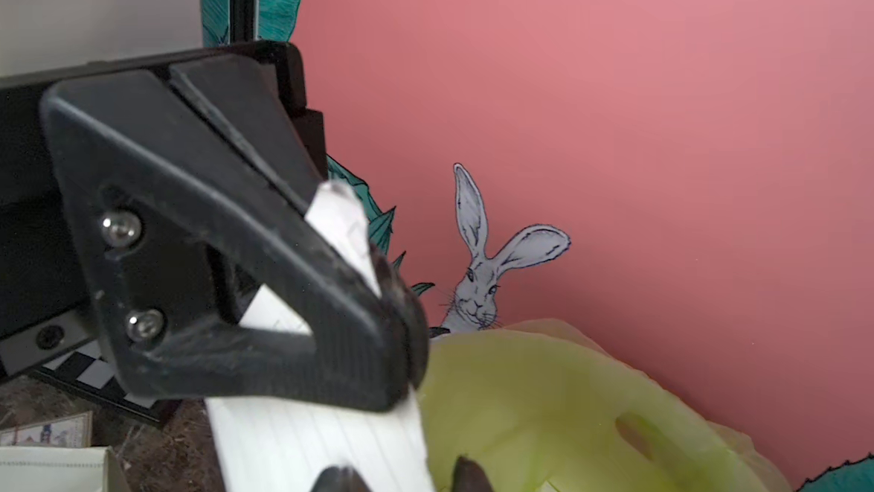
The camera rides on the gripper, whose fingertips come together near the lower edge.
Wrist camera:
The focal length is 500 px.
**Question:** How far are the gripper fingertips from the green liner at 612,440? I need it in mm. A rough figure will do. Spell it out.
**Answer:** three hundred forty-nine millimetres

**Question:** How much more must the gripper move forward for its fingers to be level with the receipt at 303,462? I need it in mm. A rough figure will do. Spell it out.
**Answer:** seven millimetres

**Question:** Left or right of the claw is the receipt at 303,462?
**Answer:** left

